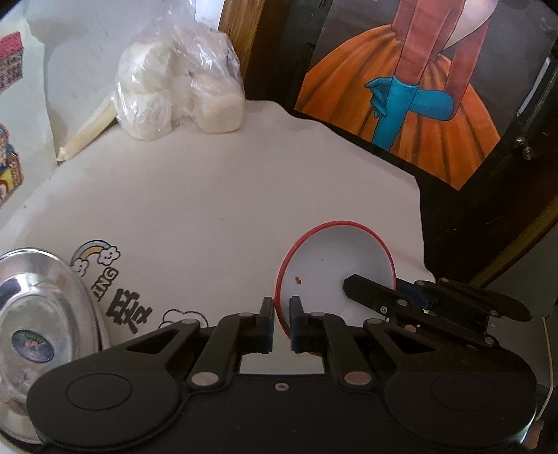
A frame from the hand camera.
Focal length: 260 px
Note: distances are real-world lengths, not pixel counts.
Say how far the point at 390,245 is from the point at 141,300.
Around 29.4cm

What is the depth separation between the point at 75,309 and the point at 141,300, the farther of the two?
Around 5.0cm

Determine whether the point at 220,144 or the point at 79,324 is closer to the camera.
The point at 79,324

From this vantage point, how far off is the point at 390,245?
Around 32.2cm

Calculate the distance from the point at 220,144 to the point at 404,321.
Around 32.8cm

